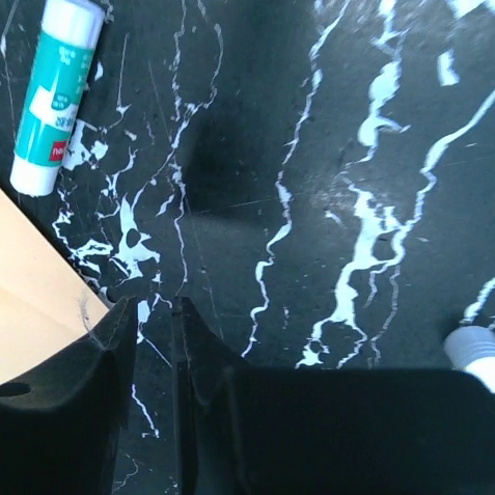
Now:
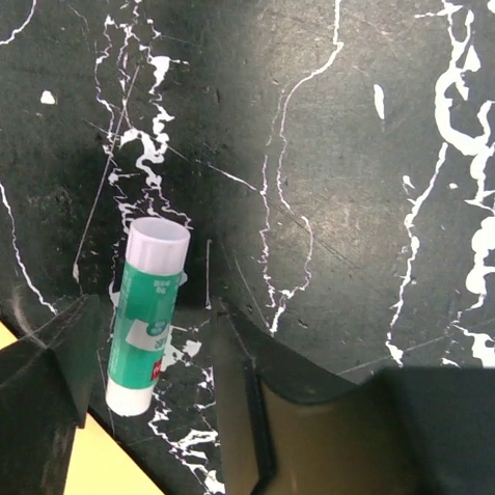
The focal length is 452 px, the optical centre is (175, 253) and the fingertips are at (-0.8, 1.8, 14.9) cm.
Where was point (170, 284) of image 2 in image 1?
[75, 57]
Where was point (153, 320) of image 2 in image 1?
[56, 91]
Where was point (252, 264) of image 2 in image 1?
[164, 69]
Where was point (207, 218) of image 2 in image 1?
[127, 13]
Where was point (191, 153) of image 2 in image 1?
out of view
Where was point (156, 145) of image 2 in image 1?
out of view
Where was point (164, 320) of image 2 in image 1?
[67, 95]
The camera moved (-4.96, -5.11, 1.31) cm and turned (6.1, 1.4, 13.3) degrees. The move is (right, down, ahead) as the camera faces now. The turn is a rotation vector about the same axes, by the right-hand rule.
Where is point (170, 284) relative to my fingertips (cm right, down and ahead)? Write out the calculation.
Match in image 1: (75, 57)
Lens distortion: small
Corrected for the turn = (75, 57) rotated by (-6.1, -1.4, -13.3) degrees = (31, 139)
Shift in y = 139 - 284 = -145 px
Pixels from centre = 139 - 253 = -114 px
Depth = (focal length * move down - pixels from centre * move ahead) / shift = (452 * (-5.11) - (-114) * 1.31) / (-145) = (-2309.72 - (-149.34)) / (-145) = -2160.38 / (-145) = 14.9 cm
Right of the camera = (x - centre x) * depth / focal length = (170 - 175) * 14.9 / 452 = -0.2 cm
Down from the camera = (y - centre y) * depth / focal length = (284 - 253) * 14.9 / 452 = 1.0 cm
Offset = (right, down, depth) - fingertips = (-0.2, 1.0, 14.9) - (-0.8, 1.8, 14.9) = (0.6, -0.8, 0.0) cm
If I closed now, would that point be between the fingertips? maybe
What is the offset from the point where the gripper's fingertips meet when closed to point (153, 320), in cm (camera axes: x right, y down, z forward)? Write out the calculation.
Match in image 1: (56, 91)
Lens distortion: small
Corrected for the turn = (56, 91) rotated by (-6.1, -1.4, -13.3) degrees = (20, 174)
Shift in y = 174 - 320 = -146 px
Pixels from centre = 174 - 253 = -79 px
Depth = (focal length * move down - pixels from centre * move ahead) / shift = (452 * (-5.11) - (-79) * 1.31) / (-146) = (-2309.72 - (-103.49)) / (-146) = -2206.23 / (-146) = 15.1 cm
Right of the camera = (x - centre x) * depth / focal length = (153 - 175) * 15.1 / 452 = -0.7 cm
Down from the camera = (y - centre y) * depth / focal length = (320 - 253) * 15.1 / 452 = 2.2 cm
Offset = (right, down, depth) - fingertips = (-0.7, 2.2, 15.1) - (-0.8, 1.8, 14.9) = (0.1, 0.4, 0.2) cm
If I closed now, would that point be between the fingertips? yes
